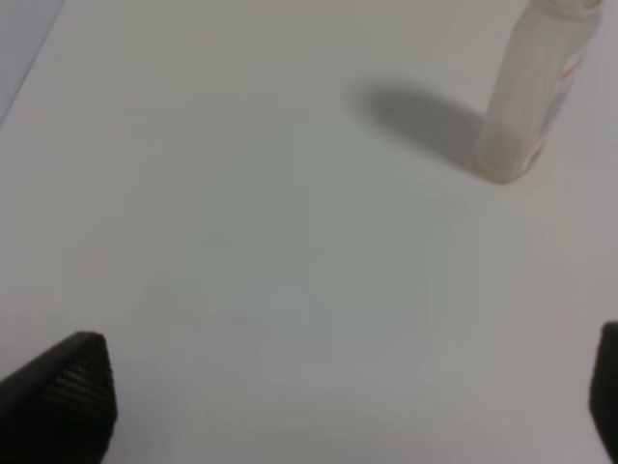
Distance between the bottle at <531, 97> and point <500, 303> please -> Around 140 mm
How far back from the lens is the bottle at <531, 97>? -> Around 396 mm
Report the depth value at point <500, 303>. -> Around 400 mm
